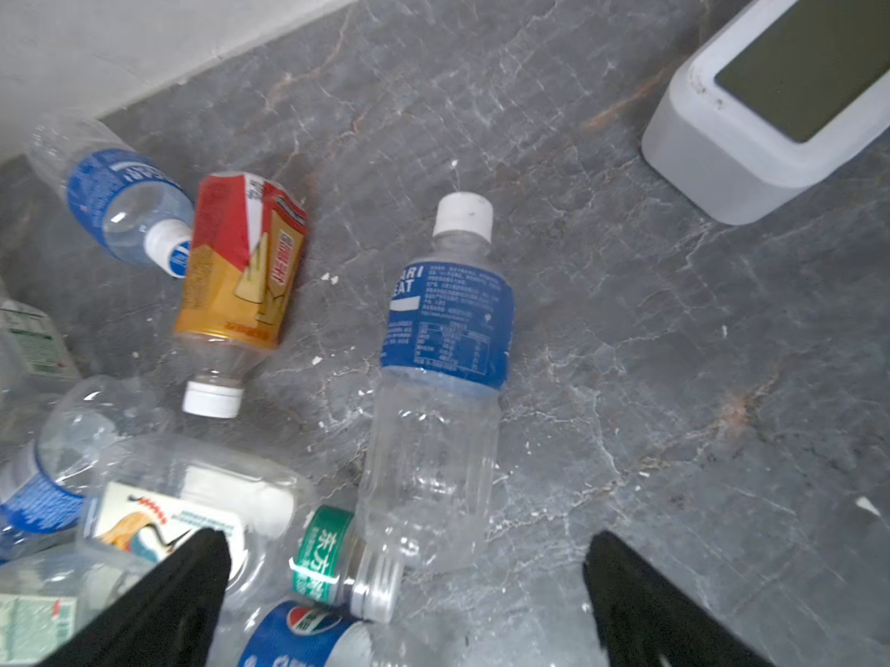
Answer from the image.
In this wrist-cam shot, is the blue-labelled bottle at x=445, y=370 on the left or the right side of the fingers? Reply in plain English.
The blue-labelled bottle at x=445, y=370? right.

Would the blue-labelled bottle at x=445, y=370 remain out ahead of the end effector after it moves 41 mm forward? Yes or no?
Yes.

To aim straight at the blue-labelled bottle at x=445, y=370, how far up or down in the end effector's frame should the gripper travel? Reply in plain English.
It's 2 mm up.

